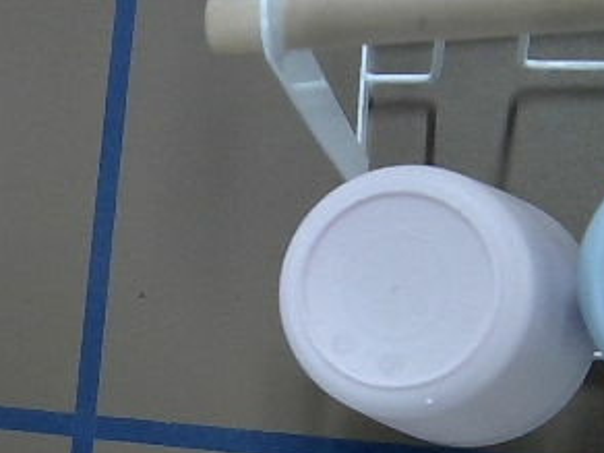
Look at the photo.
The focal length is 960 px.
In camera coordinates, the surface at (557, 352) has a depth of 9 in.
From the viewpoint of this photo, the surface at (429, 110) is 15 in away.
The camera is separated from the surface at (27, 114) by 17 in.
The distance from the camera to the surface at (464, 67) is 15 in.
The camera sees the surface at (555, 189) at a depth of 15 in.
